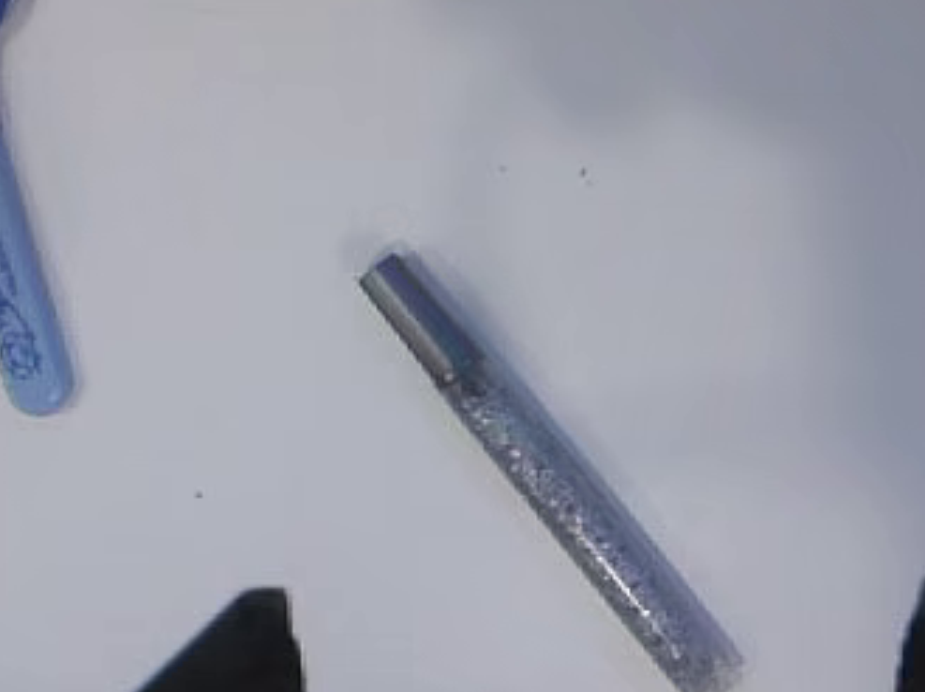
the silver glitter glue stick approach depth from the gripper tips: 17 cm
